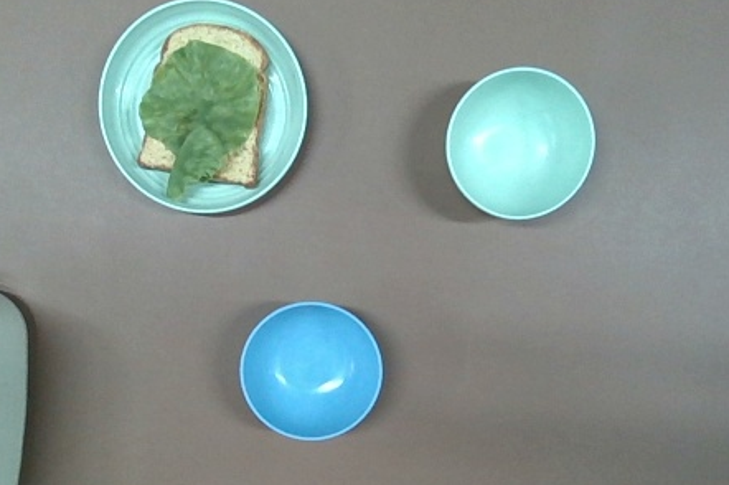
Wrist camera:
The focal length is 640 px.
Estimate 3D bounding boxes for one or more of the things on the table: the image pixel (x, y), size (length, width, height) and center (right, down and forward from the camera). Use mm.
- mint green bowl: [520, 142]; [132, 131, 45]; [143, -90, 639] mm
- blue bowl: [309, 370]; [134, 133, 39]; [-53, 126, 631] mm

